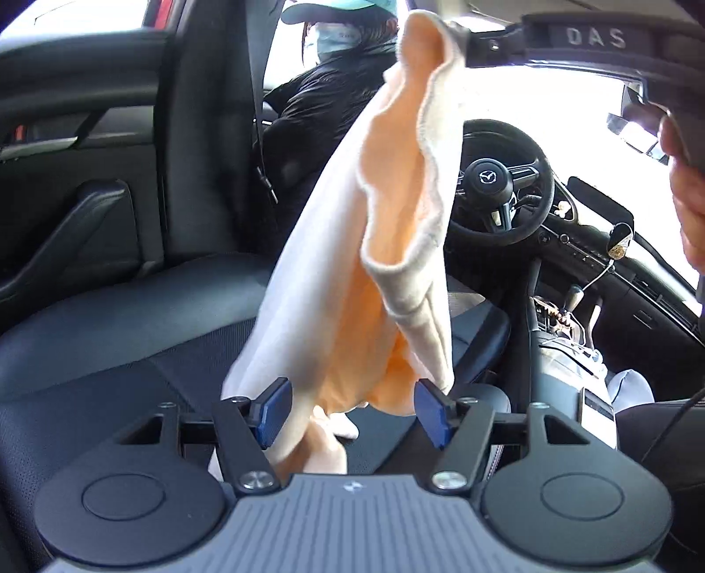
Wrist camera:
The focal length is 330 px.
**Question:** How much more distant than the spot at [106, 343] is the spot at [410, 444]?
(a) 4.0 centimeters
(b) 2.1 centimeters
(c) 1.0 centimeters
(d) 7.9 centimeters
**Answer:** d

